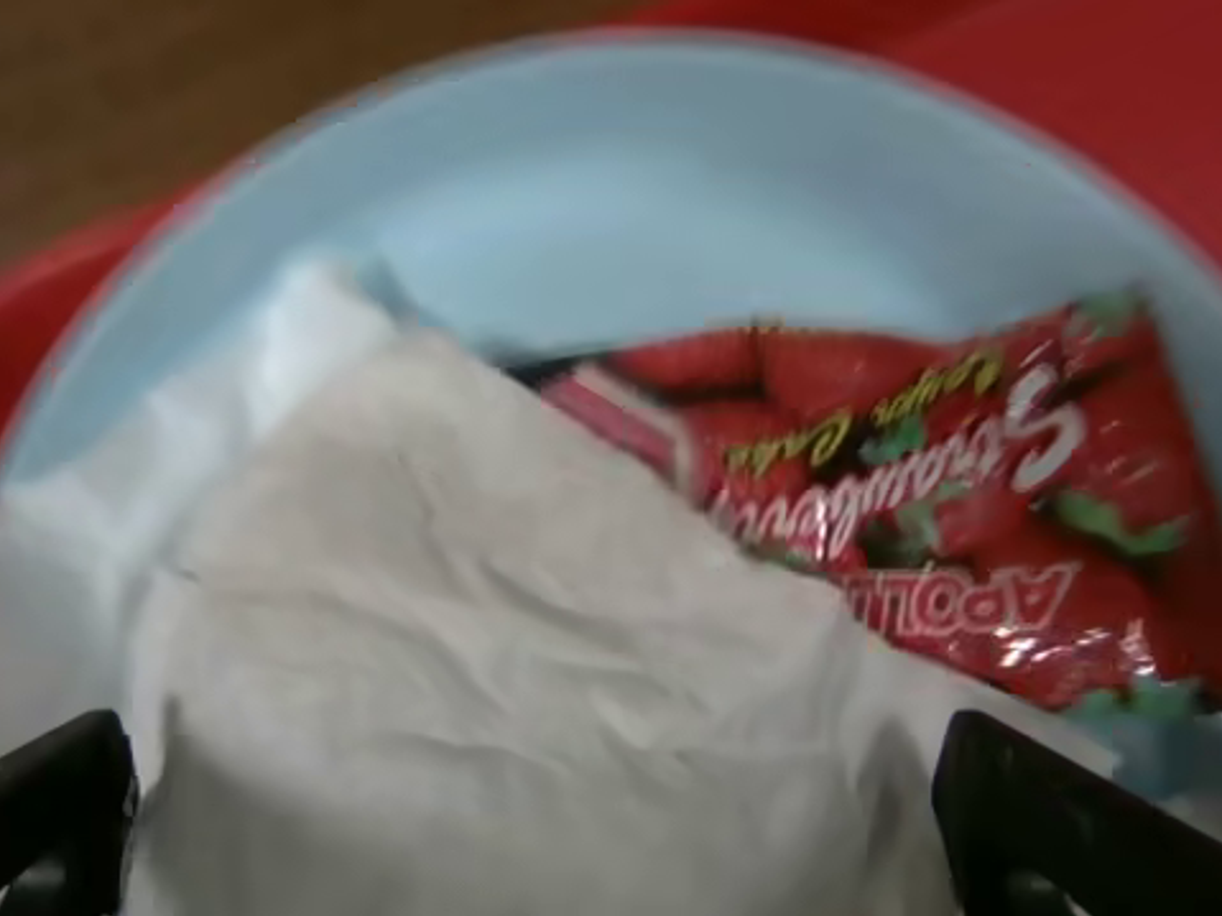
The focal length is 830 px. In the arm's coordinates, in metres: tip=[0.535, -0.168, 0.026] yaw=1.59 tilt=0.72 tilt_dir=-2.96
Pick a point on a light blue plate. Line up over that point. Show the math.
Light blue plate: pixel (748, 207)
Where the gripper would land: (532, 754)
Gap right in the picture ≈ 0.030 m
Gap up in the picture ≈ 0.079 m
Picture right, in the arm's axes = (cos(yaw), sin(yaw)) = (cos(1.59), sin(1.59)) = (-0.019, 1.000)
Picture up, in the arm's axes = (-sin(yaw), cos(yaw)) = (-1.000, -0.019)
Move = gap right × picture right + gap up × picture up = 0.030 × (-0.019, 1.000) + 0.079 × (-1.000, -0.019) = (-0.080, 0.028) m
Target = tip + move = (0.535, -0.168) + (-0.080, 0.028) = (0.455, -0.140) m
Distance to move = √((-0.080)² + 0.028²) = 0.085 m
Lined up before the move (within 0.02 m)? 0.085 ≥ 0.02, so no
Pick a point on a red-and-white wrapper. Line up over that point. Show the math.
Red-and-white wrapper: pixel (950, 534)
Where the gripper would land: (532, 754)
Gap right in the picture ≈ 0.052 m
Gap up in the picture ≈ 0.027 m
Picture right, in the arm's axes = (cos(yaw), sin(yaw)) = (cos(1.59), sin(1.59)) = (-0.019, 1.000)
Picture up, in the arm's axes = (-sin(yaw), cos(yaw)) = (-1.000, -0.019)
Move = gap right × picture right + gap up × picture up = 0.052 × (-0.019, 1.000) + 0.027 × (-1.000, -0.019) = (-0.028, 0.051) m
Target = tip + move = (0.535, -0.168) + (-0.028, 0.051) = (0.507, -0.117) m
Distance to move = √((-0.028)² + 0.051²) = 0.058 m
Lined up before the move (within 0.02 m)? 0.058 ≥ 0.02, so no
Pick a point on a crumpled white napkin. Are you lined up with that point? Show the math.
Crumpled white napkin: pixel (488, 636)
Where the gripper would land: (532, 754)
Gap right in the picture ≈ -0.006 m
Gap up in the picture ≈ 0.014 m
Picture right, in the arm's axes = (cos(yaw), sin(yaw)) = (cos(1.59), sin(1.59)) = (-0.019, 1.000)
Picture up, in the arm's axes = (-sin(yaw), cos(yaw)) = (-1.000, -0.019)
Move = gap right × picture right + gap up × picture up = -0.006 × (-0.019, 1.000) + 0.014 × (-1.000, -0.019) = (-0.014, -0.006) m
Target = tip + move = (0.535, -0.168) + (-0.014, -0.006) = (0.521, -0.174) m
Distance to move = √((-0.014)² + (-0.006)²) = 0.015 m
Lined up (within 0.02 m)? 0.015 < 0.02, so yes
